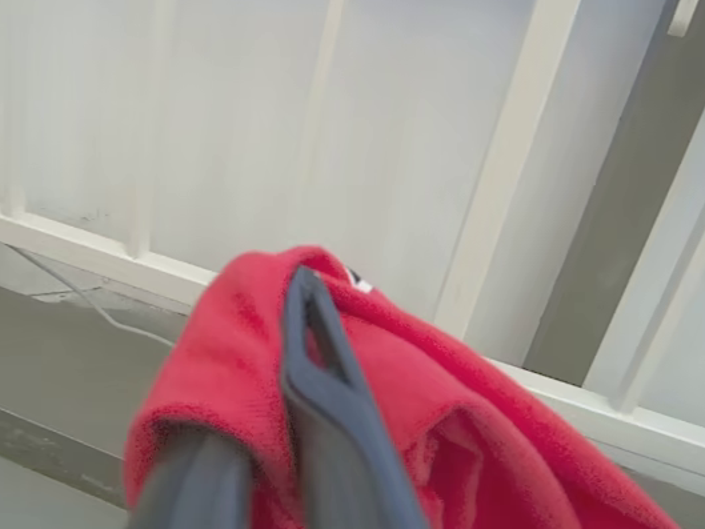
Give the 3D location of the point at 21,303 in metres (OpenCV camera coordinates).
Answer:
(-0.529, 0.064, 0.988)

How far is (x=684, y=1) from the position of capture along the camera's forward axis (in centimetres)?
69.7

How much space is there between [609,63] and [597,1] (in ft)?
0.264

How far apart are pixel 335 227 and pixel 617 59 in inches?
17.56

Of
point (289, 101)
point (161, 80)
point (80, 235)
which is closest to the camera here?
point (161, 80)

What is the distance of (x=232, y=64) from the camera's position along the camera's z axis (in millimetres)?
967

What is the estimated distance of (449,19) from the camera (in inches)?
35.28

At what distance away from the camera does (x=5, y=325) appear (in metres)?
0.924

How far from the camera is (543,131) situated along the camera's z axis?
938 mm

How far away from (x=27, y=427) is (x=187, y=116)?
520 mm

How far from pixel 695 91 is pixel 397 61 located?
363 millimetres

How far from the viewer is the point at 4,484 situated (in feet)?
2.468

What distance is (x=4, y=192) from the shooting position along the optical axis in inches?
32.36

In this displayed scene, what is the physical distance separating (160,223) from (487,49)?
1.896ft

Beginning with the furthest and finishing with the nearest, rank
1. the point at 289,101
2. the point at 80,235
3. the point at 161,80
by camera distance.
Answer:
the point at 289,101 → the point at 80,235 → the point at 161,80

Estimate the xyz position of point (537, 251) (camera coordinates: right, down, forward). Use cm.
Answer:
(26.7, -2.0, 100.3)

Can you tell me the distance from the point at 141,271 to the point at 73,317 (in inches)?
10.17

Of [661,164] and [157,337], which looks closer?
[661,164]

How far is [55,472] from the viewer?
77.6 cm

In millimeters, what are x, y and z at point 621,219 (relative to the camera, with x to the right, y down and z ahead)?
(339, -59, 885)

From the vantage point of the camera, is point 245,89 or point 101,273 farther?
point 245,89

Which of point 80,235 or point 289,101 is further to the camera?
point 289,101

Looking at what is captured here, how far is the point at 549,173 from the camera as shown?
3.153 feet
